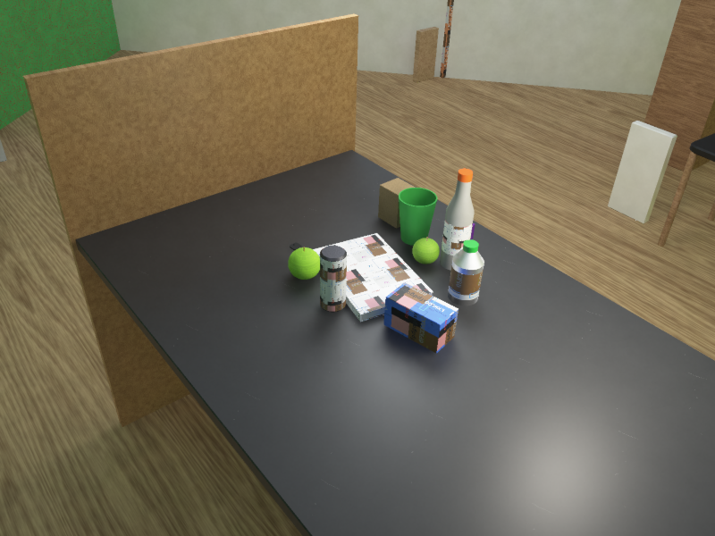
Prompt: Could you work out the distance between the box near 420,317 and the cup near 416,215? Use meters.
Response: 0.33 metres

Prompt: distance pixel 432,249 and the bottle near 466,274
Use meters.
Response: 0.15 metres

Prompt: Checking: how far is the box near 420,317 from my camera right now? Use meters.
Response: 1.22 metres

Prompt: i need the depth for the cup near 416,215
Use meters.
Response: 1.47 metres

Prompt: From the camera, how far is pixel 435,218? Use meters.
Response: 1.64 metres

